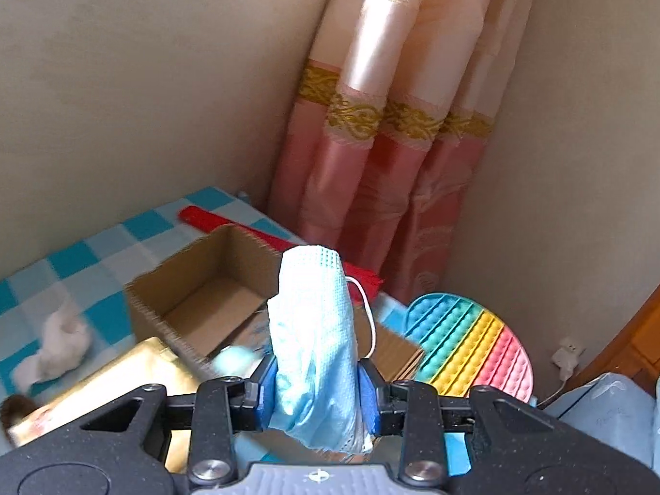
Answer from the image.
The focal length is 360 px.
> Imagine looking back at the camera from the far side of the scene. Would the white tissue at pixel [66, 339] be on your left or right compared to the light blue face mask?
right
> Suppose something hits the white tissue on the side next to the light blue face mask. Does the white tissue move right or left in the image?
left
